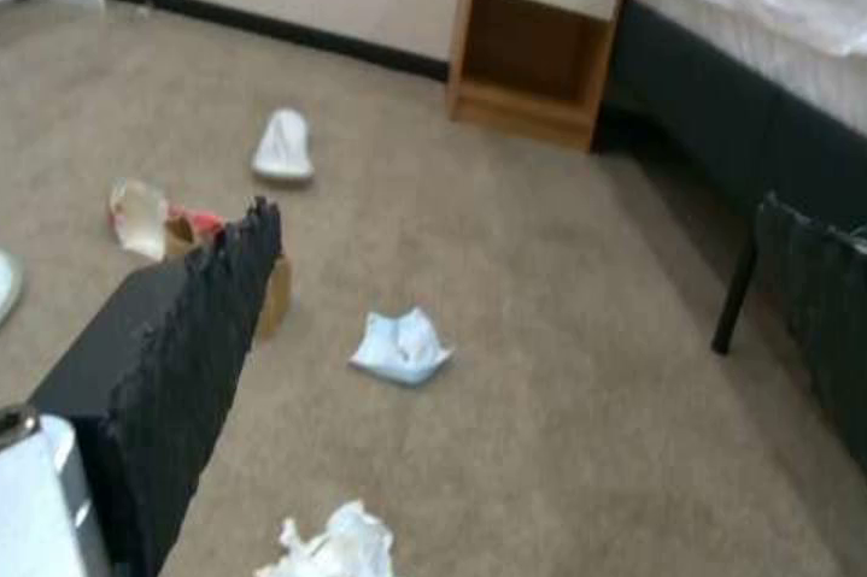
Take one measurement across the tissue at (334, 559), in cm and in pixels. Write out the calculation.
Physical size ~ 11.8 cm
Edges: (255, 576), (392, 547)
Size in pixels = sqrt((392 - 255)**2 + (576 - 547)**2) = 140 px
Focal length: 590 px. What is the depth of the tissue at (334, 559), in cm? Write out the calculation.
Distance from the camera = focal length * physical size / size in pixels = 590 * 11.8 / 140 = 49.7 cm
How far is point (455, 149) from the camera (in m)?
1.415
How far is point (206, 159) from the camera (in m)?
1.076
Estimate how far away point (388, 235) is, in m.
1.020
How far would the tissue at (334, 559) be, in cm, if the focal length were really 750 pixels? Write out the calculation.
Distance from the camera = focal length * physical size / size in pixels = 750 * 11.8 / 140 = 63.2 cm
